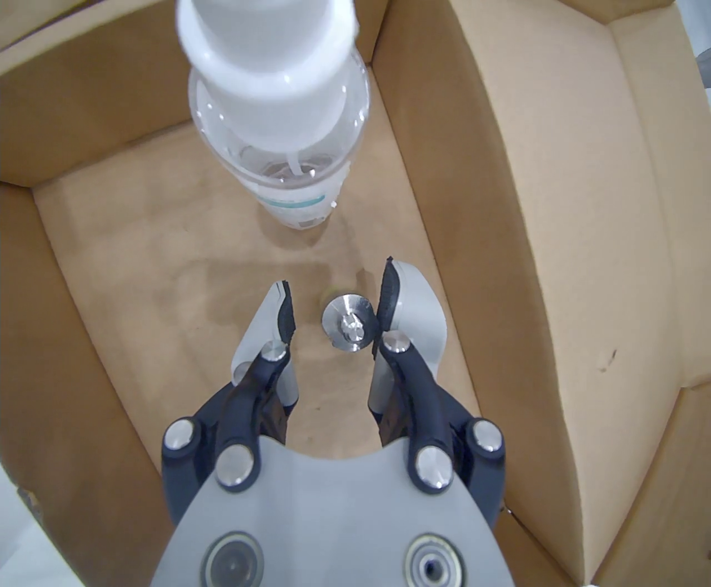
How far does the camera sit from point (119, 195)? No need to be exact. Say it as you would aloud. One hundred thirty-nine millimetres
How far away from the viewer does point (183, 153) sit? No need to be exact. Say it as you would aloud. One hundred forty millimetres
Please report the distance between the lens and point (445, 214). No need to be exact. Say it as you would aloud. One hundred thirty-three millimetres
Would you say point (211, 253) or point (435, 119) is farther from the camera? Point (211, 253)
